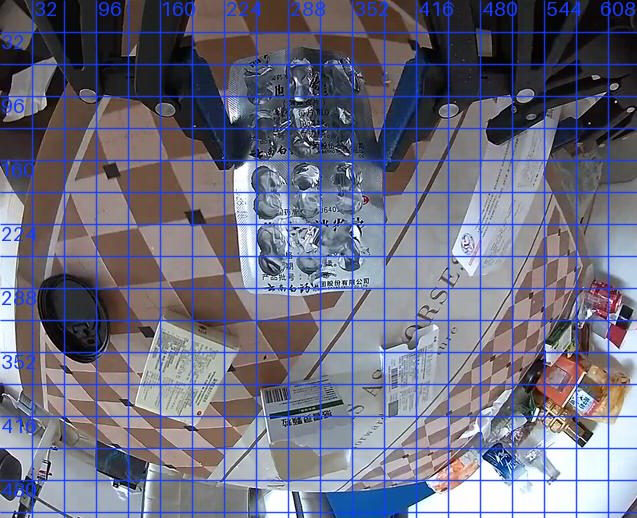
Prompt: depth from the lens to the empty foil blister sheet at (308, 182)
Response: Roughly 4.3 in.

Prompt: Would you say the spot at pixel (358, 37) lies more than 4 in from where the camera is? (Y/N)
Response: Y.

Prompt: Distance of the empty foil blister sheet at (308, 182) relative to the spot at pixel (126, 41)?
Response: Roughly 8.6 in.

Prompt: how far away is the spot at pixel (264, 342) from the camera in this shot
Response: Roughly 10.2 in.

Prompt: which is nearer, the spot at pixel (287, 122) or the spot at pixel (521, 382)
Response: The spot at pixel (287, 122).

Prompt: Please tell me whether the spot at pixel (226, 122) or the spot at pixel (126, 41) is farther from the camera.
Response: The spot at pixel (126, 41).

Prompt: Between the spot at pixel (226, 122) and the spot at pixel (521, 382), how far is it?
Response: Roughly 27.6 in.

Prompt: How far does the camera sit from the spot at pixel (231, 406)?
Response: Roughly 11.0 in.

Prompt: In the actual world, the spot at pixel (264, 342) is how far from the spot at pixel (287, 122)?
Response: Roughly 8.3 in.

